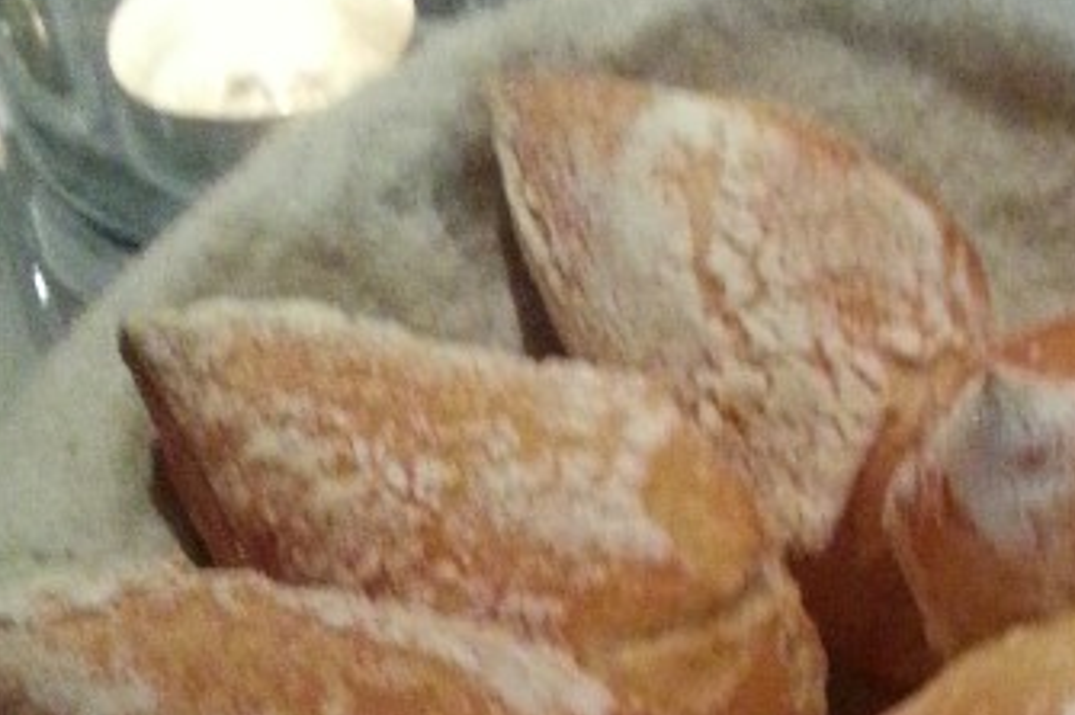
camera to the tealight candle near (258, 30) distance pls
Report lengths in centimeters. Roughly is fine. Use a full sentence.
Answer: The distance from the camera to the tealight candle near (258, 30) comes out to 51cm.
